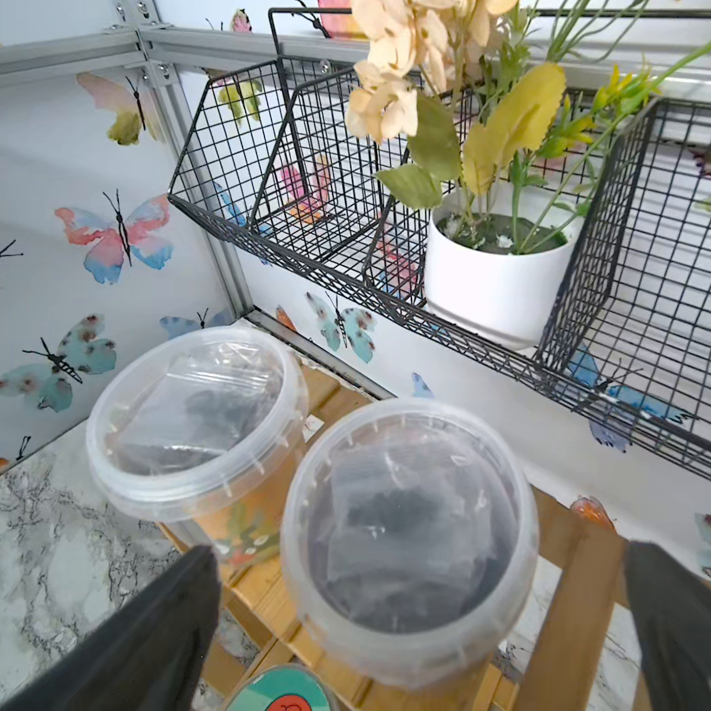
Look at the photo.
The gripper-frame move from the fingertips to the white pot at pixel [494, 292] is 0.043 meters to the right, 0.005 meters up and 0.149 meters forward.
